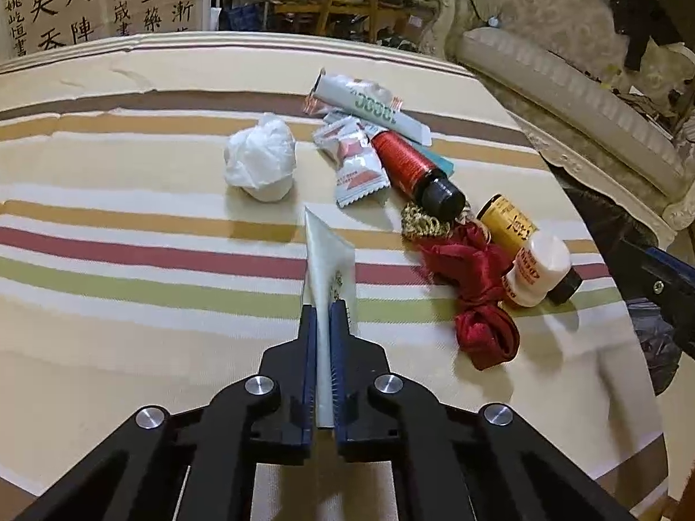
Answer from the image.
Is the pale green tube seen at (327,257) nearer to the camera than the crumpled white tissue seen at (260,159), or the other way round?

pale green tube

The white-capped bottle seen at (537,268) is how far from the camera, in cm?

13.3

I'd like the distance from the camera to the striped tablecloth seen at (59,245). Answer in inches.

5.7

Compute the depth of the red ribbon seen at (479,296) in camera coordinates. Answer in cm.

13.5

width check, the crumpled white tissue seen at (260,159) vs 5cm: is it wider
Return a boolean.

false

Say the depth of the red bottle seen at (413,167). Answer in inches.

7.3

